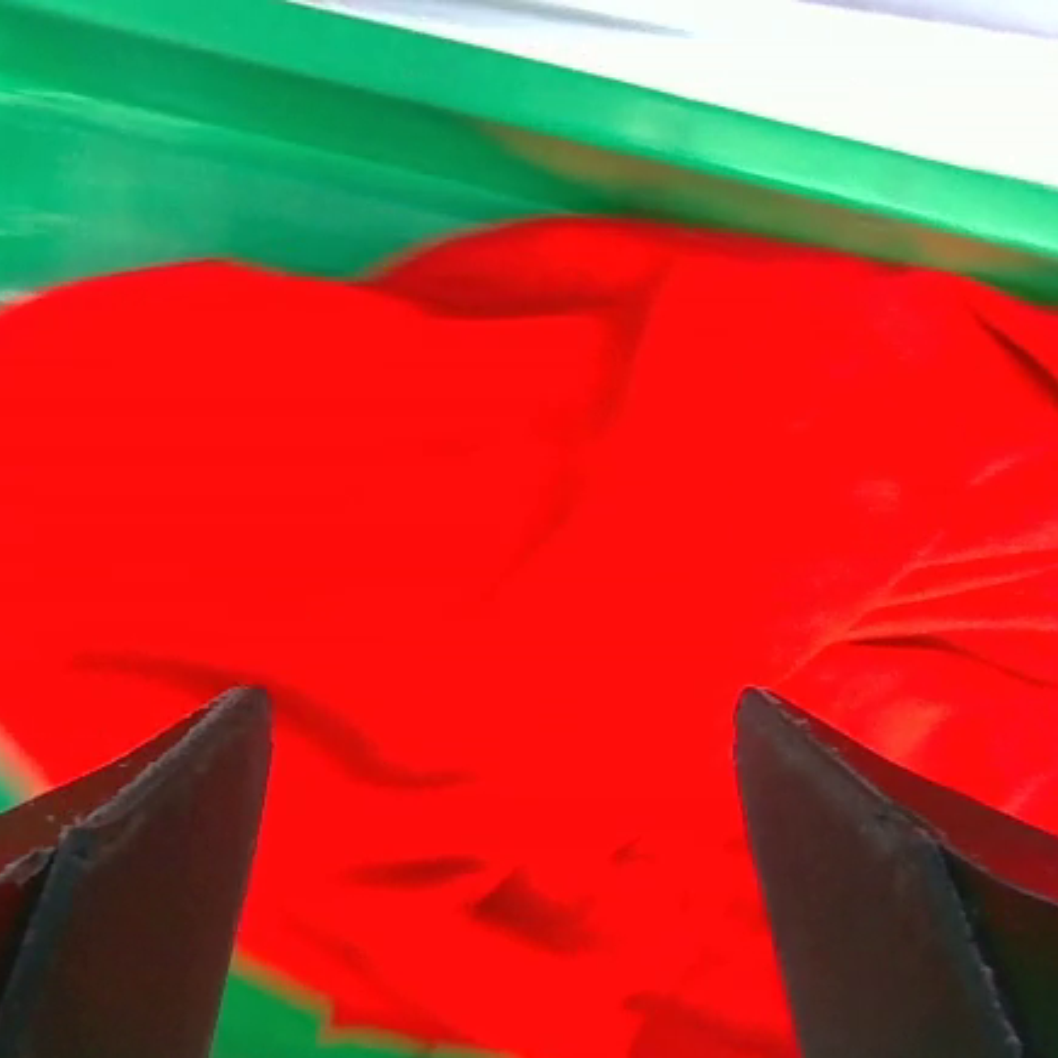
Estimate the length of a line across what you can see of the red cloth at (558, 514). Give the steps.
Real size ≈ 19.9 cm
Edges: (457, 1044), (614, 224)
Size in pixels = √((614 - 457)² + (1044 - 224)²) = 835 px
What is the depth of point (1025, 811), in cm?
20.8
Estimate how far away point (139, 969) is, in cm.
9.8
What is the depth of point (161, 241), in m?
0.229
